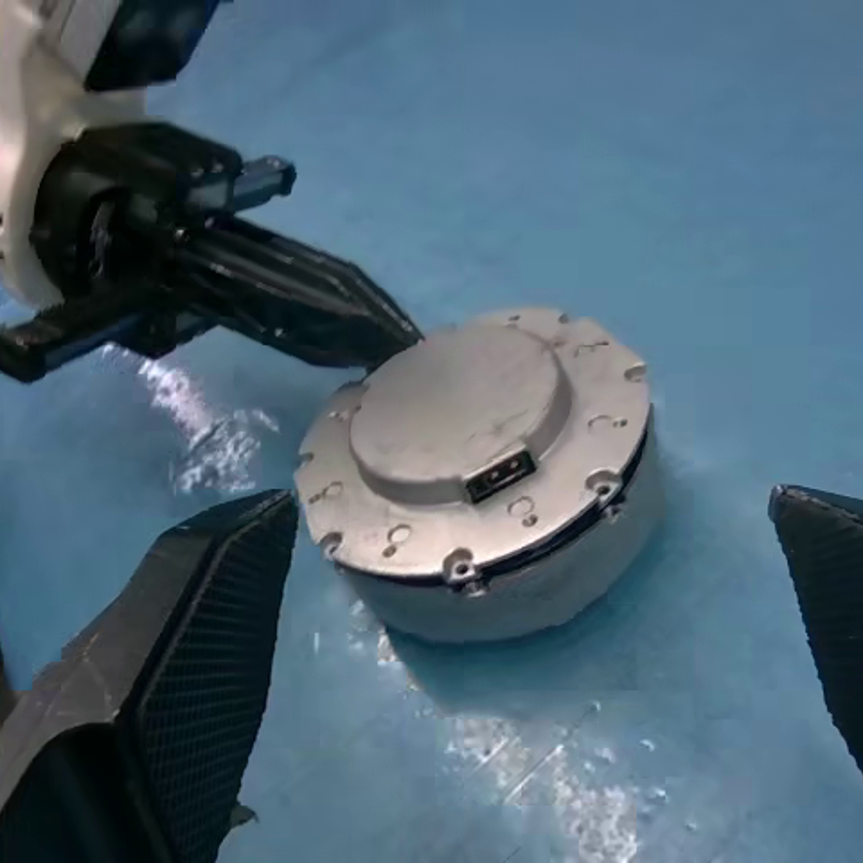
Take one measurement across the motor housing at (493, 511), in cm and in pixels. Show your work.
Physical span ≈ 8.0 cm
Edge pixels: (444, 328), (526, 634)
Span in pixels = √((526 - 444)² + (634 - 328)²) = 317 px
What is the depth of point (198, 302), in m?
0.19
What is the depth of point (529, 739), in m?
0.16
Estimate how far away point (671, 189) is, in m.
0.29
